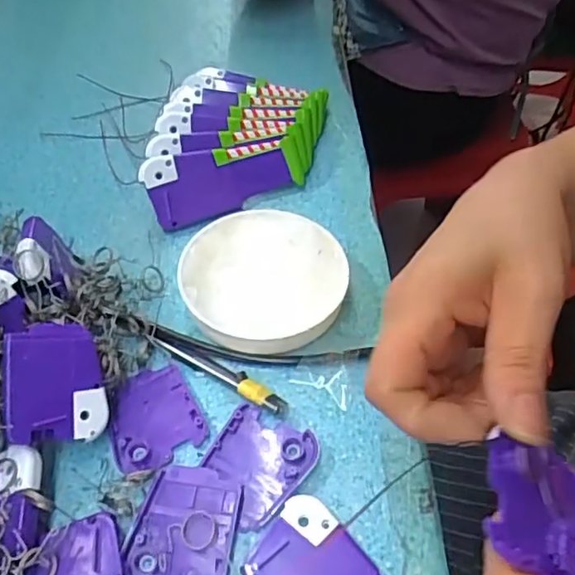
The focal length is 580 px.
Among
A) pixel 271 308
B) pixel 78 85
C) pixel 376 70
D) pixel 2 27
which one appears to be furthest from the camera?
pixel 376 70

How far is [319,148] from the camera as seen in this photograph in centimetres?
49.2

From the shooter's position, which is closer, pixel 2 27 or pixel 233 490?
pixel 233 490

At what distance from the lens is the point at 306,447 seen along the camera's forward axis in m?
0.322

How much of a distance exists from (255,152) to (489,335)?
0.268m

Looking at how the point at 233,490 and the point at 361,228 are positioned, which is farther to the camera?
the point at 361,228

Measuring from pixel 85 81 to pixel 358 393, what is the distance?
1.281 feet

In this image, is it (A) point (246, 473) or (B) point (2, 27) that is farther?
(B) point (2, 27)

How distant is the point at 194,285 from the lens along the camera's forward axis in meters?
0.373

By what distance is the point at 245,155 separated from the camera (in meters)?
0.438

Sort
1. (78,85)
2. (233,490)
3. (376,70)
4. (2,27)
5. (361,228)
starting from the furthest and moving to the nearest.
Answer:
(376,70) → (2,27) → (78,85) → (361,228) → (233,490)

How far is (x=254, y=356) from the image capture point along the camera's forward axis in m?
0.355

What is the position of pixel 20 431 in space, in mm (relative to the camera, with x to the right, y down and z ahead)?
(-137, 74, 293)

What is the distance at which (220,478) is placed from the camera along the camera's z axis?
0.313 metres

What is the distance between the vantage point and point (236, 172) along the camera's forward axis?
43.8 centimetres

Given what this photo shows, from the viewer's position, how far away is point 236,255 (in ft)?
1.279

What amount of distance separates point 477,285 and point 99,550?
215 mm

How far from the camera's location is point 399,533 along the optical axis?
30.2 cm

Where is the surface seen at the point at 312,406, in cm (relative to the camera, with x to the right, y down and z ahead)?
(1.4, 6.9, 34.1)

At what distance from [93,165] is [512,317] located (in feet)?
1.207

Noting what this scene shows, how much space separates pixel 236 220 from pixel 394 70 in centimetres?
44.3

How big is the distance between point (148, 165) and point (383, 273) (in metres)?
0.184

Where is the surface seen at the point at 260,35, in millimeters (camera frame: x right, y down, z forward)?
(-29, -264, 603)
